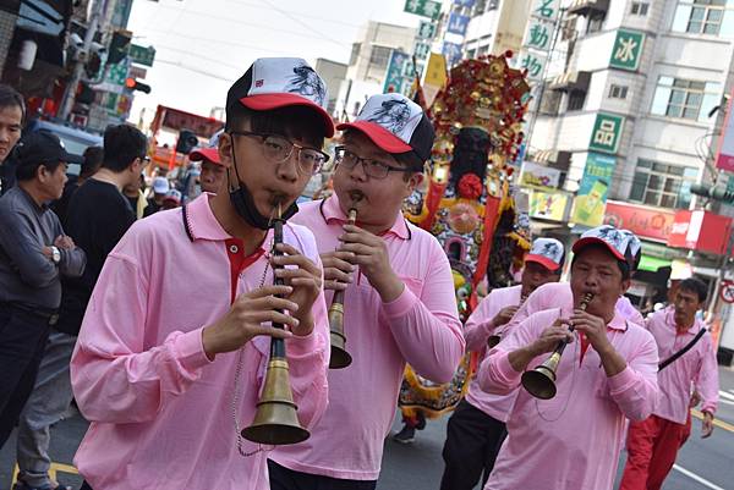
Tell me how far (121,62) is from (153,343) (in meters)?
32.7

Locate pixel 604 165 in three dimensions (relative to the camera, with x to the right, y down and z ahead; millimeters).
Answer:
(9743, -3256, 43594)

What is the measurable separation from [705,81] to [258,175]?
138ft

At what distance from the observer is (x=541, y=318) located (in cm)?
490

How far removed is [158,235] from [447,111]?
7136mm

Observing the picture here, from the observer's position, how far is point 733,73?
4131 cm

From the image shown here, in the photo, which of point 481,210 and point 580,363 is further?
point 481,210

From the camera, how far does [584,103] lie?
4734cm

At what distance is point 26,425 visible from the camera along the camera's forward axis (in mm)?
5902

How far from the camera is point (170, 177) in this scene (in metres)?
31.6

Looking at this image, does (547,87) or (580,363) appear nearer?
(580,363)

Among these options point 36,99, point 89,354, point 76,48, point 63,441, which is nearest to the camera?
point 89,354

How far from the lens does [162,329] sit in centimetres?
265

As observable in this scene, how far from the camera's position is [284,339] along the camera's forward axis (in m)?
2.57

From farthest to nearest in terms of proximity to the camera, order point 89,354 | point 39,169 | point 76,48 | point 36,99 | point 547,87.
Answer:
point 547,87, point 36,99, point 76,48, point 39,169, point 89,354

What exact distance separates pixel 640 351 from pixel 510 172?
4806 millimetres

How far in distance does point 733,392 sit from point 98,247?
22466 mm

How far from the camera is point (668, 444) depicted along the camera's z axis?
8750mm

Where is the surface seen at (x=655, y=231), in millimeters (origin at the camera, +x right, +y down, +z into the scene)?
(11374, -531, 42031)

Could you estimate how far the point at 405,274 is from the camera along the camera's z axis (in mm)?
4094

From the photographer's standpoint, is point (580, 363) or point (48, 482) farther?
point (48, 482)

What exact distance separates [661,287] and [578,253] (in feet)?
123

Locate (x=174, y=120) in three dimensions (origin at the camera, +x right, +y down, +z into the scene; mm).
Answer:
(-6645, -4304, 36719)
